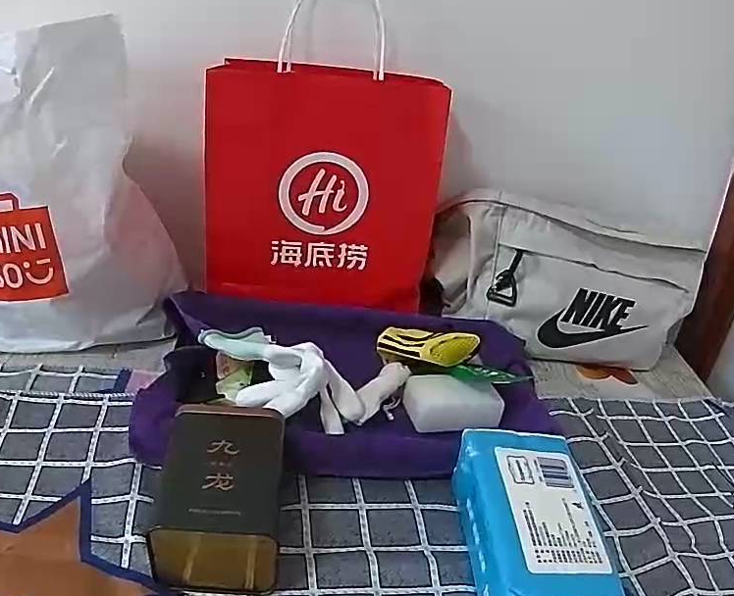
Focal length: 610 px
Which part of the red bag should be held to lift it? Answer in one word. Handles
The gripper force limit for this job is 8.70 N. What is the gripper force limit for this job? The gripper force limit is 8.70 N.
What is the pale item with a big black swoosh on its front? A Nike bag
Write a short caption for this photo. Several bags stand against a wall behind a purple container of small items, a dark tin and a packet.
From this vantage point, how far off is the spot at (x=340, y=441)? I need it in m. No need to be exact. 0.45 m.
